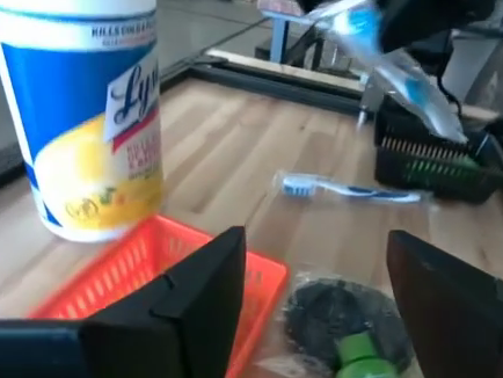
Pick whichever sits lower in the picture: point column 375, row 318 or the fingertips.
In the picture, point column 375, row 318 appears lower than the fingertips.
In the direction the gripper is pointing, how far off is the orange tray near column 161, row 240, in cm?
Estimated 14.7 cm.
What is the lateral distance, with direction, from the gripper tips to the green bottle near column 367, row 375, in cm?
Probably 4.0 cm to the right.
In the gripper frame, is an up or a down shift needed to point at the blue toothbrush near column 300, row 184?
It's down in the gripper's frame.
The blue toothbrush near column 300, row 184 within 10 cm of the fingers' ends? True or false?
False
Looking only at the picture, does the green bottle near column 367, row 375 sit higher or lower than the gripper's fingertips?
The green bottle near column 367, row 375 is lower in the picture.
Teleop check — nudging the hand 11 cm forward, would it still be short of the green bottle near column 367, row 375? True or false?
False
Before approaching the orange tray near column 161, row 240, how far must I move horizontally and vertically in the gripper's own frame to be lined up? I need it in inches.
It's 3.9 in to the left and 3.0 in down.
